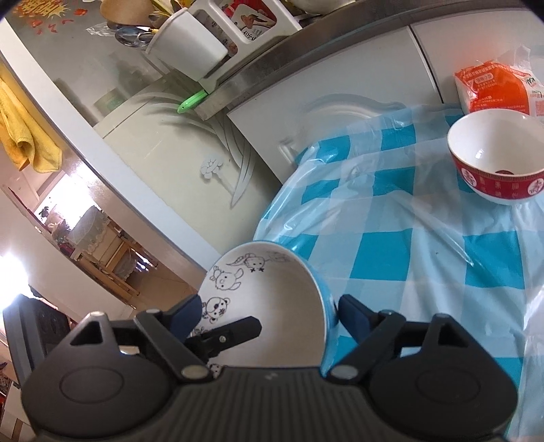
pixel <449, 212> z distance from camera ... 0.188 m
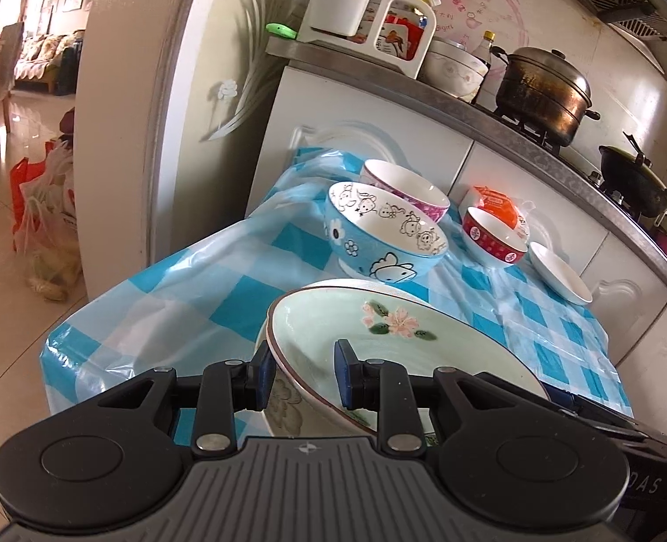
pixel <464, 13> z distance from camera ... 0.745 m
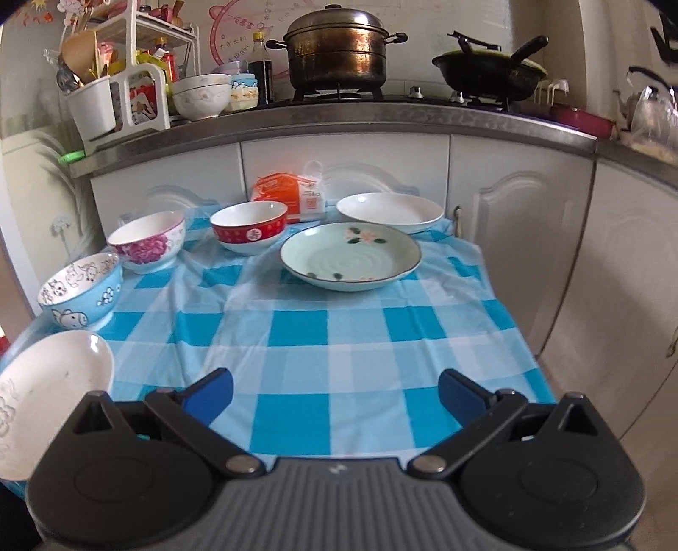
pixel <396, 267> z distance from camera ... 0.369 m
